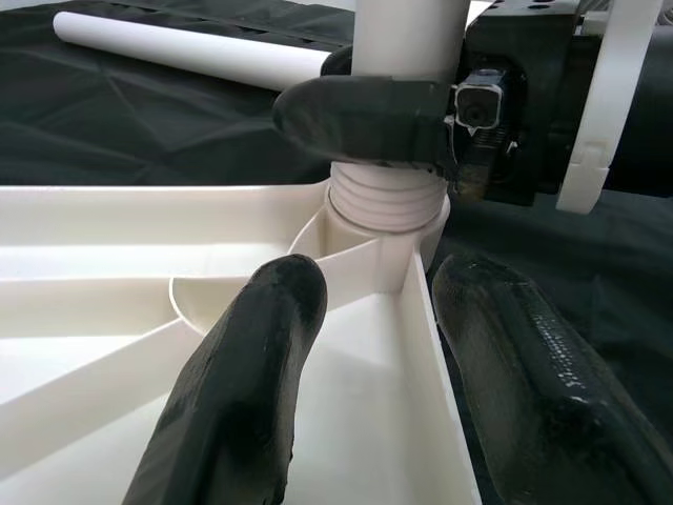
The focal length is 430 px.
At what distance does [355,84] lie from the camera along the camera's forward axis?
12.3 centimetres

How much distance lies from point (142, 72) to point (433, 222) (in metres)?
0.308

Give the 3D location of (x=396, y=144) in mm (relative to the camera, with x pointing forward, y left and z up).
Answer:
(122, -17, 30)

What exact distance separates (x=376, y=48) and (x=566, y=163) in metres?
0.062

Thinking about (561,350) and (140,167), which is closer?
(561,350)

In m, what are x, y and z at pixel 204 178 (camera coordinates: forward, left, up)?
(0.237, 0.075, 0.040)

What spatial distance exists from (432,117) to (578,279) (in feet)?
0.411

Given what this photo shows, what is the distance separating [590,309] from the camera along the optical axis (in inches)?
7.06

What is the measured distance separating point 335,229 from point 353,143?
0.162 ft

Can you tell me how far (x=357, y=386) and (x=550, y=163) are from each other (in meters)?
0.095

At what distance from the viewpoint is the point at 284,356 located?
0.213 feet

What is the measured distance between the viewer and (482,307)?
0.073m

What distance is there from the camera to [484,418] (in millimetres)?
73

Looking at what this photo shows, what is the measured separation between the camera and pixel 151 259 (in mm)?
190

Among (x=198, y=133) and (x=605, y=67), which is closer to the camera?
(x=605, y=67)

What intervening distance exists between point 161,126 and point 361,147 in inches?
8.09

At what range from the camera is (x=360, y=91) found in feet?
0.400

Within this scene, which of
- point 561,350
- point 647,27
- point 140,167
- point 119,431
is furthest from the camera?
point 140,167

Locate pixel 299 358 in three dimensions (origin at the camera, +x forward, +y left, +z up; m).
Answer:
(0.076, 0.007, -0.019)

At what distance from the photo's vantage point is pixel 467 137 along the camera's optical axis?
11.1 centimetres

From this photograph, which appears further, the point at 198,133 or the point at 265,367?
the point at 198,133

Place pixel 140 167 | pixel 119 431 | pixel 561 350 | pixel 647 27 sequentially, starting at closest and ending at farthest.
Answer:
1. pixel 561 350
2. pixel 647 27
3. pixel 119 431
4. pixel 140 167

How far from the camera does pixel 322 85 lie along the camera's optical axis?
0.421 ft
